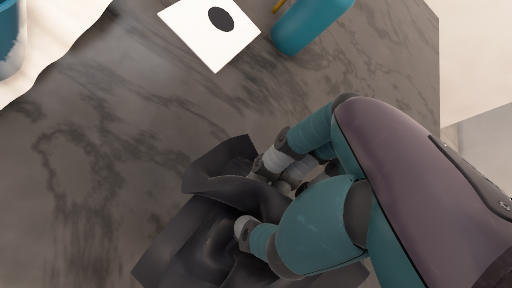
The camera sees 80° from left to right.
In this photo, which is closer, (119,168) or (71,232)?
(71,232)

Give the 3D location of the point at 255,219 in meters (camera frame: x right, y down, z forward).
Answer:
(0.000, 0.044, 0.176)

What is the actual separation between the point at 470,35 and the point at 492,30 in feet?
0.30

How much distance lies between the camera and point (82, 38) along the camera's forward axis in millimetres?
311

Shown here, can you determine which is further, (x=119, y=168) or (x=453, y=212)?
(x=119, y=168)

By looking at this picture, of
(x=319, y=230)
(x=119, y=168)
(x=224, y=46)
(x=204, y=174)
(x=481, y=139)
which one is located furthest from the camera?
(x=481, y=139)

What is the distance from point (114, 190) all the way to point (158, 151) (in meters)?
0.06

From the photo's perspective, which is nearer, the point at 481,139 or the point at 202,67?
the point at 202,67

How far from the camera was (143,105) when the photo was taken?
0.32m

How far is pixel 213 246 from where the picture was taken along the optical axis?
0.18 meters

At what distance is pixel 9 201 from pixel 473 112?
236.1 cm

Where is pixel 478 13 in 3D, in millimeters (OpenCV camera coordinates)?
(1122, -658, 1530)

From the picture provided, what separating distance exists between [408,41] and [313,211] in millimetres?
840

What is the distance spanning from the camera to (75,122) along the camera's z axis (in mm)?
280

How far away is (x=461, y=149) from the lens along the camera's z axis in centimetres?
256.8

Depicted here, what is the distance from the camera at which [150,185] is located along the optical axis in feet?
0.98

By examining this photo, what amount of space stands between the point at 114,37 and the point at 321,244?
0.33 metres

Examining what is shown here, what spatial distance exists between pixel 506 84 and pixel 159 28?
209.6 cm

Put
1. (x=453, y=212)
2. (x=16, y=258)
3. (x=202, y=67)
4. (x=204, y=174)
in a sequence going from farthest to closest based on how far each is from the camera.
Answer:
(x=202, y=67)
(x=16, y=258)
(x=204, y=174)
(x=453, y=212)

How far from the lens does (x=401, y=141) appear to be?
0.319 feet

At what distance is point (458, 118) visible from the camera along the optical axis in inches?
79.92

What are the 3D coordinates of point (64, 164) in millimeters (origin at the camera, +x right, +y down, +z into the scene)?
(-167, 18, 264)

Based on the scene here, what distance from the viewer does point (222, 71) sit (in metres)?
0.40
